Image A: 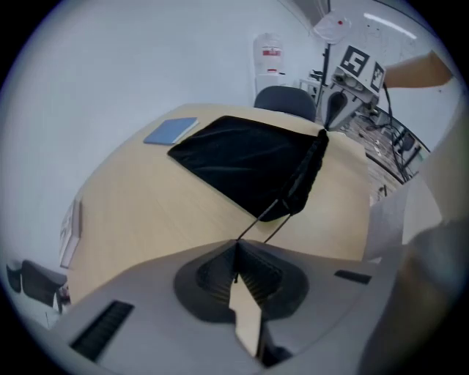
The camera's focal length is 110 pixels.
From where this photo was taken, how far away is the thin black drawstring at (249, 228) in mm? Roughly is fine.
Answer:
Roughly 147 mm from the viewpoint.
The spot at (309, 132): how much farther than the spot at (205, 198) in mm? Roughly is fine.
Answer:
Roughly 70 mm farther from the camera.
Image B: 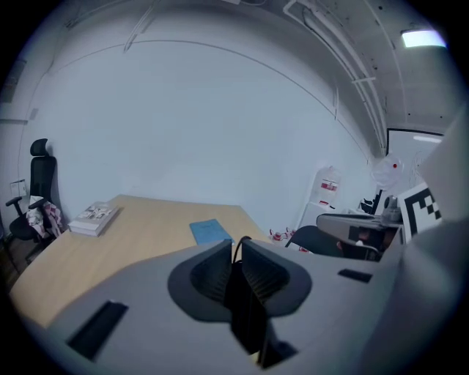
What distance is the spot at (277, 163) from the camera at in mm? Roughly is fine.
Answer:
Maybe 977 mm.
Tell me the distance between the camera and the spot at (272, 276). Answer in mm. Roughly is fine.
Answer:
Roughly 64 mm.
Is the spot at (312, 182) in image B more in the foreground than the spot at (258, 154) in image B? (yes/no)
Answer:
No.
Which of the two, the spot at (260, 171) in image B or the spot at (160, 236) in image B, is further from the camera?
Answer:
the spot at (260, 171) in image B
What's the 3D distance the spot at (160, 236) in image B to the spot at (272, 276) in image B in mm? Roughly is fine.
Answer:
About 516 mm, straight-line.
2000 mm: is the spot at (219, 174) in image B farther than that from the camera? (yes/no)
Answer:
No.
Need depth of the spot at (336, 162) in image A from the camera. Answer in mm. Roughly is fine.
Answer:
The camera is 188 mm from the spot at (336, 162) in image A.
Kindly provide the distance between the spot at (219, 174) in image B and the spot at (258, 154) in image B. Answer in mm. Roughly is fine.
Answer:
roughly 371 mm
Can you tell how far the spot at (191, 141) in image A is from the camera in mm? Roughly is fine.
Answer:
Looks like 286 mm.
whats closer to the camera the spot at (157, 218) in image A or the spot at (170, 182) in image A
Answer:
The spot at (157, 218) in image A is in front.
